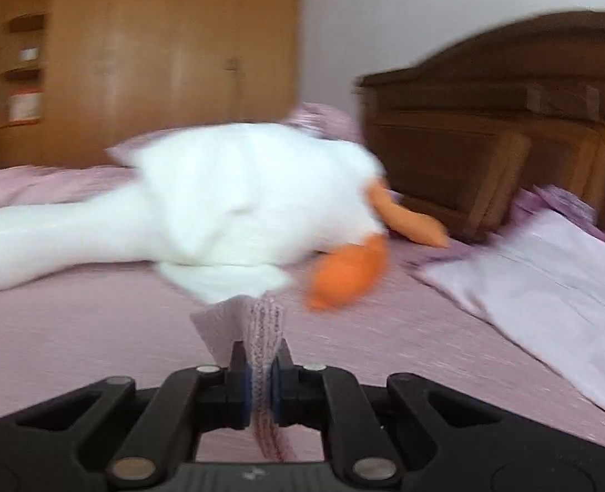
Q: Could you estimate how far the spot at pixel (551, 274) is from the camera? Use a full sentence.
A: The spot at pixel (551, 274) appears at a camera distance of 58.5 cm.
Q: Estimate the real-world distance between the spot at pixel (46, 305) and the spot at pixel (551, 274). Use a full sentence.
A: Between the spot at pixel (46, 305) and the spot at pixel (551, 274), the distance is 75.5 cm.
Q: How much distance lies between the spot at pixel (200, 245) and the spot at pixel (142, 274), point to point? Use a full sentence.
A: Between the spot at pixel (200, 245) and the spot at pixel (142, 274), the distance is 11.3 cm.
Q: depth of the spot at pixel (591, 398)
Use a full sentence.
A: From the look of it, the spot at pixel (591, 398) is 35.6 cm from the camera.
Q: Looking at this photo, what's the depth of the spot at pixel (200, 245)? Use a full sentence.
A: The distance between the lens and the spot at pixel (200, 245) is 61.1 cm.
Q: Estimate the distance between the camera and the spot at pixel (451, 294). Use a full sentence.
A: The z-distance from the camera to the spot at pixel (451, 294) is 62.5 cm.
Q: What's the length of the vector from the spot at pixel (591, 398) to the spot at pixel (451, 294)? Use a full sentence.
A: Measured point to point, the spot at pixel (591, 398) and the spot at pixel (451, 294) are 29.9 cm apart.
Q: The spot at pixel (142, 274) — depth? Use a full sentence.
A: In camera coordinates, the spot at pixel (142, 274) has a depth of 62.7 cm.
